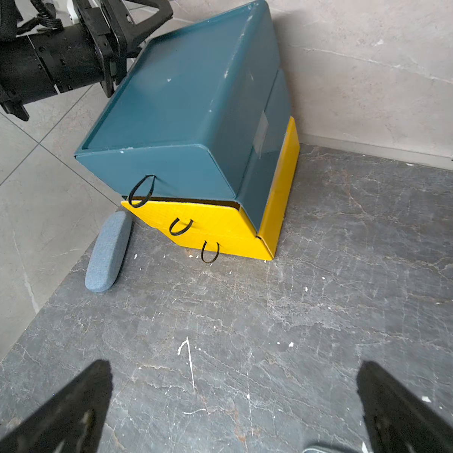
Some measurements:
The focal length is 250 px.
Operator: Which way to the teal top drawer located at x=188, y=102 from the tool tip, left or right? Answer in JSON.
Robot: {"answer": "left"}
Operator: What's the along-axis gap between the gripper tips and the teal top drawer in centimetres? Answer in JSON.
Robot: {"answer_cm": 20.9}
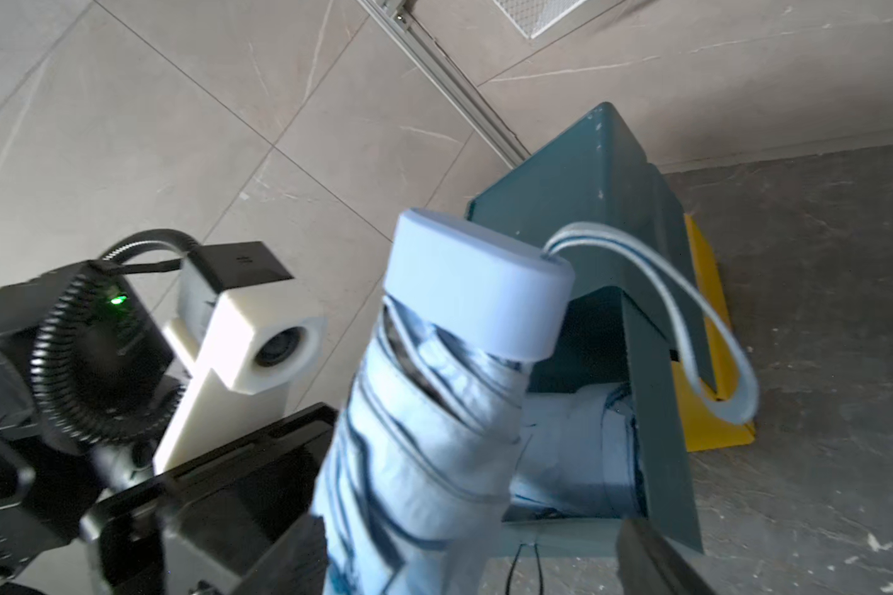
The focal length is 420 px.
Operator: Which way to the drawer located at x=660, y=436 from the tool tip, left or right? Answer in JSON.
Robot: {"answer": "right"}
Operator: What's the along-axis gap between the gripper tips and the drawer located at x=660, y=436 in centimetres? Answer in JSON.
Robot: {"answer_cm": 11.1}
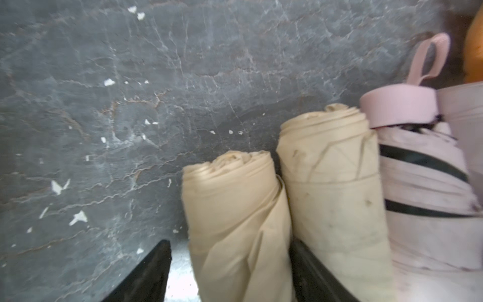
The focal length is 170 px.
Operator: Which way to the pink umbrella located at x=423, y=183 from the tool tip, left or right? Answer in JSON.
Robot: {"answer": "right"}
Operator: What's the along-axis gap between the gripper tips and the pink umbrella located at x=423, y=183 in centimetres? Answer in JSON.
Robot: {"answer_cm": 1.9}
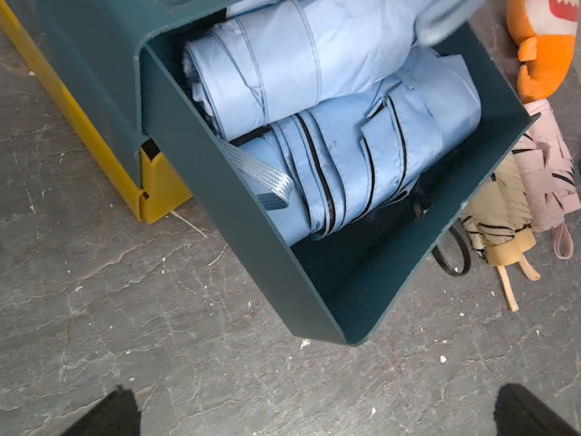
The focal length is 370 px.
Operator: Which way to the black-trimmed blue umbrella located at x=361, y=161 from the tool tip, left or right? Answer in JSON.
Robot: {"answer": "right"}
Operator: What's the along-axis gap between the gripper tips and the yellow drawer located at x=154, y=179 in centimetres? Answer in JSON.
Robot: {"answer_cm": 14.4}
